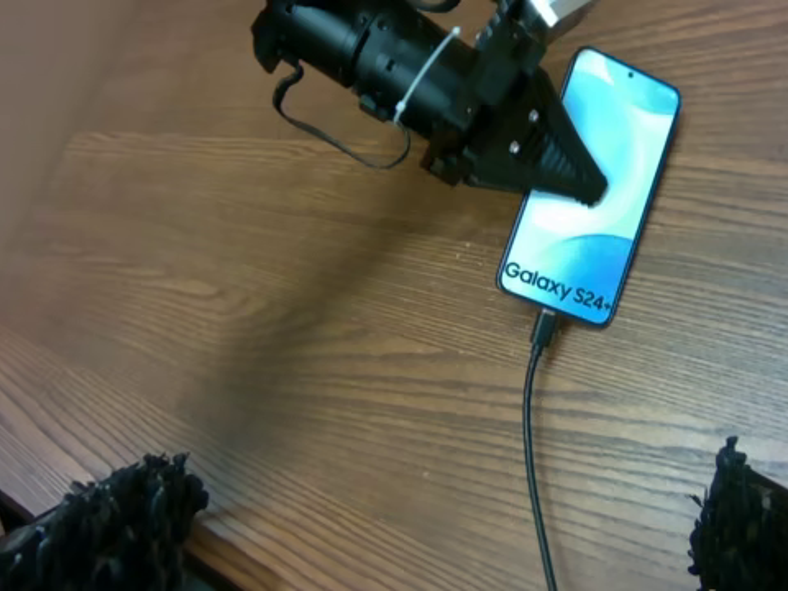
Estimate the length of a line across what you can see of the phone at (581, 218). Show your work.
Real size ≈ 15.9 cm
Edge pixels: (551, 308), (634, 69)
Apparent size = sqrt((634 - 551)^2 + (308 - 69)^2) = 253 px
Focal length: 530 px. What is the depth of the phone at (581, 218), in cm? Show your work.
Depth = focal length * real size / apparent size = 530 * 15.9 / 253 = 33.3 cm
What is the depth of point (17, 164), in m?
0.728
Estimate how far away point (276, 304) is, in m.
0.462
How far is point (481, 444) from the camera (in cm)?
33.7
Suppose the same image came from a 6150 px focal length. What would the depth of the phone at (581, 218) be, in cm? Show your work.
Depth = focal length * real size / apparent size = 6150 * 15.9 / 253 = 386.5 cm
